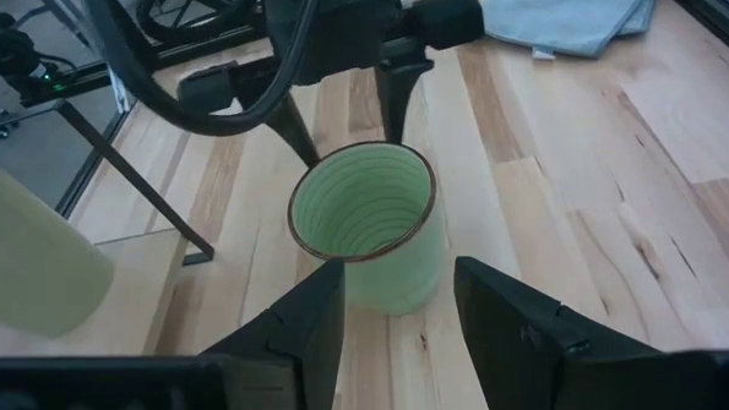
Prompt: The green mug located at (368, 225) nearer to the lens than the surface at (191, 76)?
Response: No

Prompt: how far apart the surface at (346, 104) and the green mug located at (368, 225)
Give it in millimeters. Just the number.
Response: 215

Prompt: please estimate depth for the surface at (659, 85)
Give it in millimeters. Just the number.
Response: 351

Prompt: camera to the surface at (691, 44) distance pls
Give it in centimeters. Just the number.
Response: 37.0

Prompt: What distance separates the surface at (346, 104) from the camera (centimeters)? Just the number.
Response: 46.6

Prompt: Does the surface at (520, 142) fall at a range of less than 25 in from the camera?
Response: Yes

